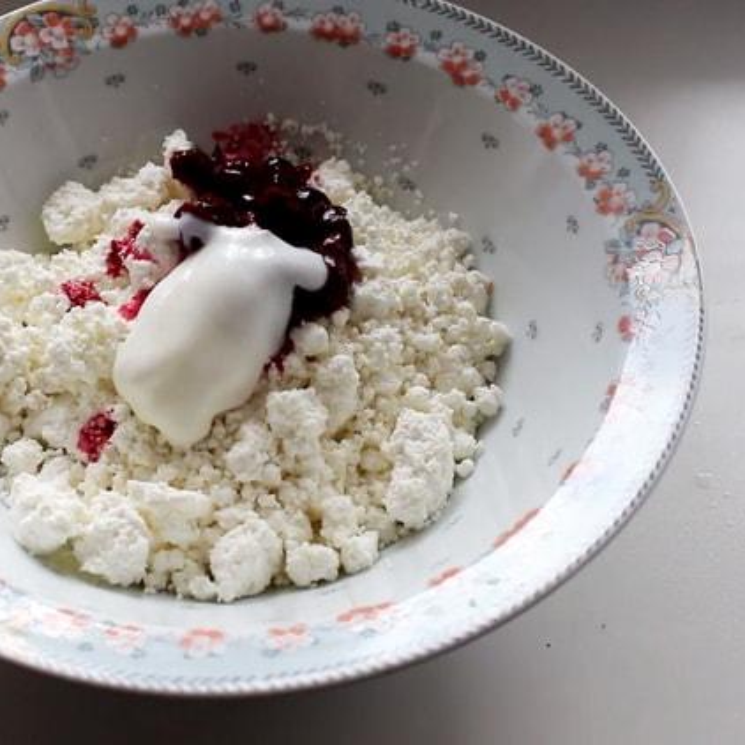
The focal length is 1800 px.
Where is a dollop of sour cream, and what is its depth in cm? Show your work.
Pixel: (210, 325)
Endpoints: (147, 422), (269, 232)
Size in pixels = √((269 − 147)² + (422 − 232)²) = 226 px
Actual size ≈ 5.1 cm
Distance from the camera = focal length × actual size / size in pixels = 1800 × 5.1 / 226 = 40.6 cm
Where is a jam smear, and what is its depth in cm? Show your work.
Pixel: (270, 207)
Endpoints: (193, 149), (352, 286)
Size in pixels = √((352 − 193)² + (286 − 149)²) = 210 px
Actual size ≈ 5.0 cm
Distance from the camera = focal length × actual size / size in pixels = 1800 × 5.0 / 210 = 42.9 cm
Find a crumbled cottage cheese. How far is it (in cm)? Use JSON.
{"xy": [256, 456], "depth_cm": 39.3}
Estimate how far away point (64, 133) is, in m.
0.452
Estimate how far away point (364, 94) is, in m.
0.457
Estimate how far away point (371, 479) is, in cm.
40.3
